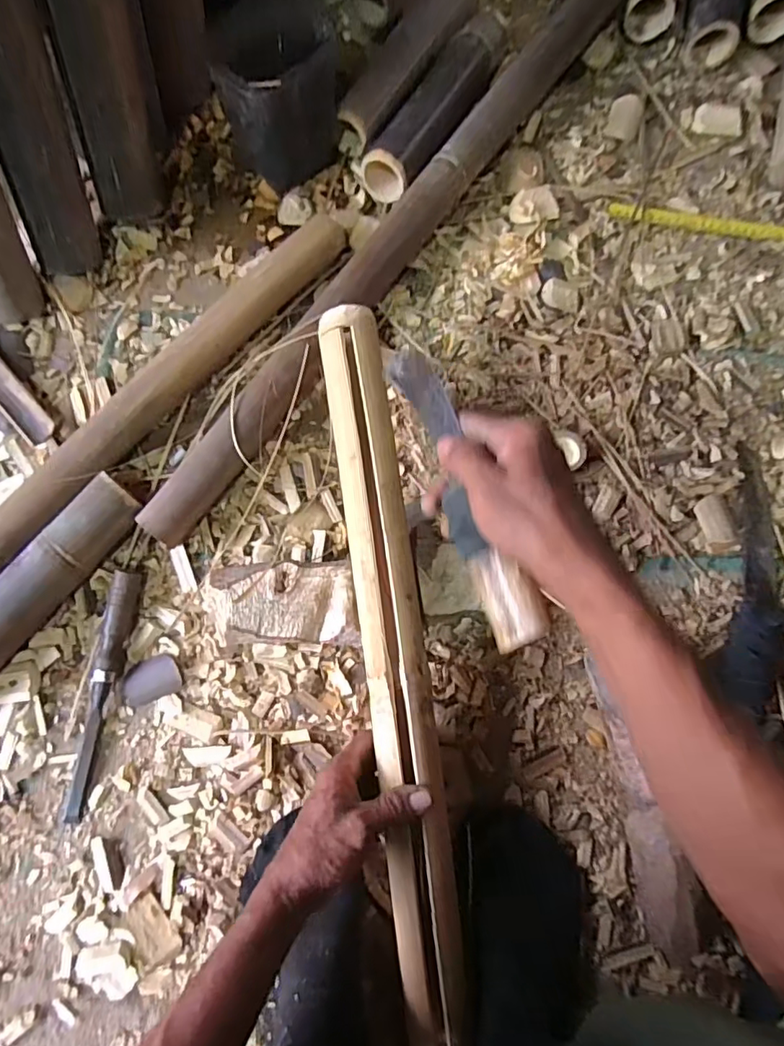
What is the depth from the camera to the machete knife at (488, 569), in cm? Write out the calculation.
Opposite edges: (400, 349), (529, 644)
True size across the view ≈ 22.5 cm
Apparent size = √((529 - 400)² + (644 - 349)²) = 322 px
Focal length ≈ 540 px
Depth = focal length · true size / apparent size = 540 · 22.5 / 322 = 37.7 cm
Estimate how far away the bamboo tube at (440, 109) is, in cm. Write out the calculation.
Opposite edges: (499, 24), (369, 197)
True size across the view ≈ 25.2 cm
Apparent size = √((499 - 369)² + (197 - 24)²) = 216 px
Depth = focal length · true size / apparent size = 540 · 25.2 / 216 = 63.0 cm
